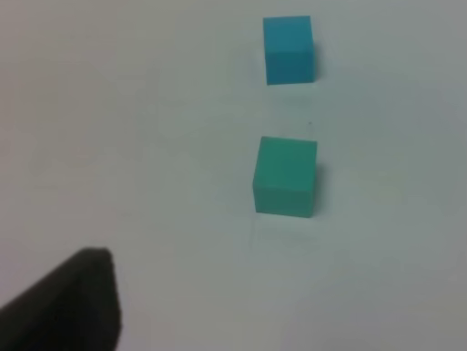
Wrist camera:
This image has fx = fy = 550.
What gripper opening do I need for the teal-green cube at (284,181) in centimetres? Number only. Answer: 4.0
What's the minimum gripper opening that fits around the blue block in centimetres? Number only. Answer: 3.8
From the image, estimate how long the blue block really is. (Unit: centimetres) Number only. Answer: 5.4
Can you tell how far the blue block is from the camera in centimetres? Number only. Answer: 43.6
Checking: how far is the teal-green cube at (284,181) from my camera right now in centimetres? Number only. Answer: 35.9
